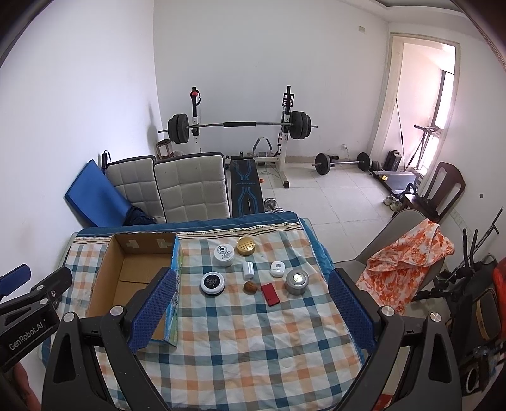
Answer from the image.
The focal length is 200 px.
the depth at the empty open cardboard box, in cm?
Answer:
It's about 56.8 centimeters away.
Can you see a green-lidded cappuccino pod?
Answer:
No.
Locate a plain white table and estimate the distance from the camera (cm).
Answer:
This image doesn't seem to have a plain white table in it.
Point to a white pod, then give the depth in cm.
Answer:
x=278, y=268, 62.2 centimeters
